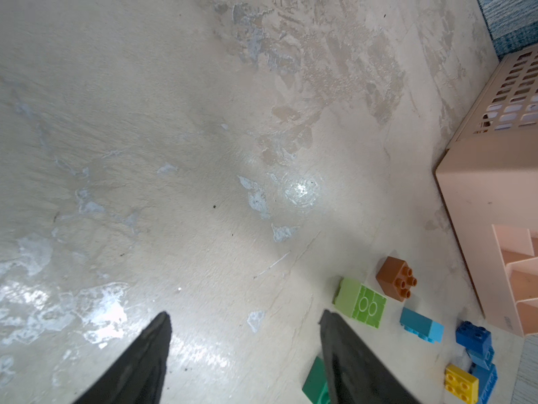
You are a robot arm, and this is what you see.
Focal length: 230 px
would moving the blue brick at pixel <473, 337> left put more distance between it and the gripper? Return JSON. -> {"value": false}
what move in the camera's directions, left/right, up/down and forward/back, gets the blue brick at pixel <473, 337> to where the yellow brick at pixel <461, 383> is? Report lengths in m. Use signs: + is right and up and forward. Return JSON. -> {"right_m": -0.030, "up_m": -0.053, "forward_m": -0.014}
